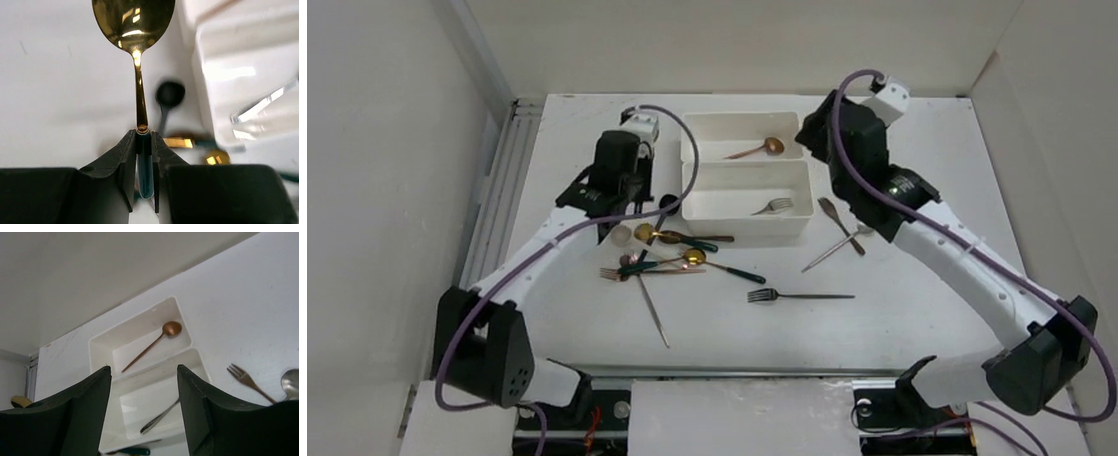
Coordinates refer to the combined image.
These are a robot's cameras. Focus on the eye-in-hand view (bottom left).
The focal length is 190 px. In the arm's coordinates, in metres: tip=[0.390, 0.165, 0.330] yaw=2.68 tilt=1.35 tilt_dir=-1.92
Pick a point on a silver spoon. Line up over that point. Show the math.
Silver spoon: pixel (290, 382)
Spot straight below the gripper: (215, 408)
Offset right in the picture ≈ 0.141 m
Offset up in the picture ≈ 0.035 m
Picture right, in the arm's axes = (cos(yaw), sin(yaw)) = (cos(2.68), sin(2.68)) = (-0.895, 0.445)
Picture up, in the arm's axes = (-sin(yaw), cos(yaw)) = (-0.445, -0.895)
Move = offset right · picture right + offset up · picture up = 0.141 · (-0.895, 0.445) + 0.035 · (-0.445, -0.895) = (-0.142, 0.031) m
Target = tip + move = (0.390, 0.165) + (-0.142, 0.031) = (0.248, 0.196) m
Length of the move = √((-0.142)² + 0.031²) = 0.145 m
Already lined up (within 0.02 m)? 0.145 ≥ 0.02, so no
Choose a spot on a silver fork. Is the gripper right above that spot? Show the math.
Silver fork: pixel (161, 416)
Spot straight below the gripper: (215, 408)
Offset right in the picture ≈ -0.124 m
Offset up in the picture ≈ -0.009 m
Picture right, in the arm's axes = (cos(yaw), sin(yaw)) = (cos(2.68), sin(2.68)) = (-0.895, 0.445)
Picture up, in the arm's axes = (-sin(yaw), cos(yaw)) = (-0.445, -0.895)
Move = offset right · picture right + offset up · picture up = -0.124 · (-0.895, 0.445) + (-0.009) · (-0.445, -0.895) = (0.115, -0.047) m
Target = tip + move = (0.390, 0.165) + (0.115, -0.047) = (0.505, 0.118) m
Length of the move = √(0.115² + (-0.047)²) = 0.124 m
Lined up (within 0.02 m)? 0.124 ≥ 0.02, so no
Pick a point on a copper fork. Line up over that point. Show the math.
Copper fork: pixel (245, 379)
Spot straight below the gripper: (215, 408)
Offset right in the picture ≈ 0.067 m
Offset up in the picture ≈ 0.051 m
Picture right, in the arm's axes = (cos(yaw), sin(yaw)) = (cos(2.68), sin(2.68)) = (-0.895, 0.445)
Picture up, in the arm's axes = (-sin(yaw), cos(yaw)) = (-0.445, -0.895)
Move = offset right · picture right + offset up · picture up = 0.067 · (-0.895, 0.445) + 0.051 · (-0.445, -0.895) = (-0.083, -0.016) m
Target = tip + move = (0.390, 0.165) + (-0.083, -0.016) = (0.307, 0.149) m
Length of the move = √((-0.083)² + (-0.016)²) = 0.085 m
Already lined up (within 0.02 m)? 0.085 ≥ 0.02, so no
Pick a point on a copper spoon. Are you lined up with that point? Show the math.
Copper spoon: pixel (154, 344)
Spot straight below the gripper: (215, 408)
Offset right in the picture ≈ -0.135 m
Offset up in the picture ≈ 0.176 m
Picture right, in the arm's axes = (cos(yaw), sin(yaw)) = (cos(2.68), sin(2.68)) = (-0.895, 0.445)
Picture up, in the arm's axes = (-sin(yaw), cos(yaw)) = (-0.445, -0.895)
Move = offset right · picture right + offset up · picture up = -0.135 · (-0.895, 0.445) + 0.176 · (-0.445, -0.895) = (0.043, -0.218) m
Target = tip + move = (0.390, 0.165) + (0.043, -0.218) = (0.433, -0.053) m
Length of the move = √(0.043² + (-0.218)²) = 0.222 m
Lined up (within 0.02 m)? 0.222 ≥ 0.02, so no
